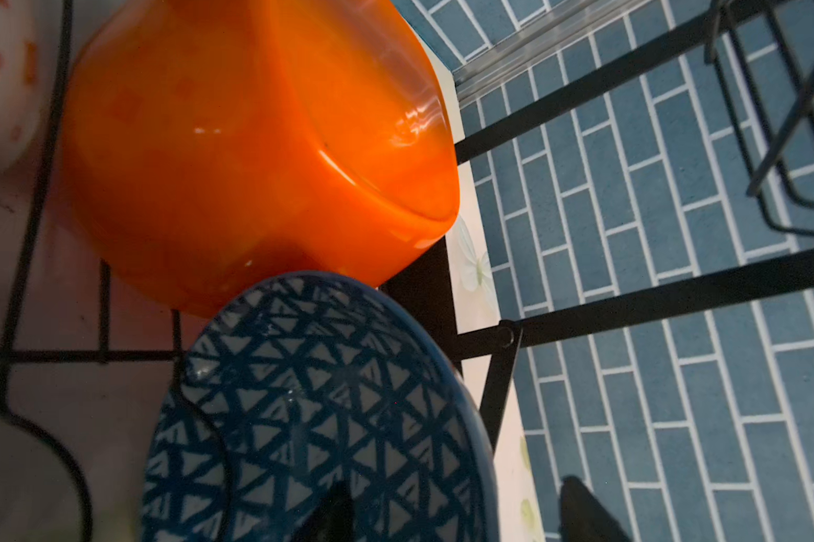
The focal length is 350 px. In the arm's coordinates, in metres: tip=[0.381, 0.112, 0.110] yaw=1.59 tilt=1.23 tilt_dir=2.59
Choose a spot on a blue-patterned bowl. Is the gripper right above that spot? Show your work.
Blue-patterned bowl: at (327, 388)
Spot straight below the gripper: (273, 492)
Error right in the image ≈ 0.001 m
Error up in the image ≈ 0.034 m
Image right, in the arm's axes = (cos(yaw), sin(yaw)) = (cos(1.59), sin(1.59)) = (-0.019, 1.000)
Image up, in the arm's axes = (-sin(yaw), cos(yaw)) = (-1.000, -0.019)
Move = error right × image right + error up × image up = 0.001 × (-0.019, 1.000) + 0.034 × (-1.000, -0.019) = (-0.034, 0.000) m
Target = tip + move = (0.381, 0.112) + (-0.034, 0.000) = (0.347, 0.112) m
Length of the move = √((-0.034)² + 0.000²) = 0.034 m
Lined up (within 0.02 m)? 0.034 ≥ 0.02, so no
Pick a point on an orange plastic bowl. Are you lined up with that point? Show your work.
Orange plastic bowl: at (261, 146)
Spot straight below the gripper: (273, 492)
Error right in the image ≈ -0.064 m
Error up in the image ≈ 0.066 m
Image right, in the arm's axes = (cos(yaw), sin(yaw)) = (cos(1.59), sin(1.59)) = (-0.019, 1.000)
Image up, in the arm's axes = (-sin(yaw), cos(yaw)) = (-1.000, -0.019)
Move = error right × image right + error up × image up = -0.064 × (-0.019, 1.000) + 0.066 × (-1.000, -0.019) = (-0.065, -0.065) m
Target = tip + move = (0.381, 0.112) + (-0.065, -0.065) = (0.316, 0.047) m
Length of the move = √((-0.065)² + (-0.065)²) = 0.092 m
Lined up (within 0.02 m)? 0.092 ≥ 0.02, so no
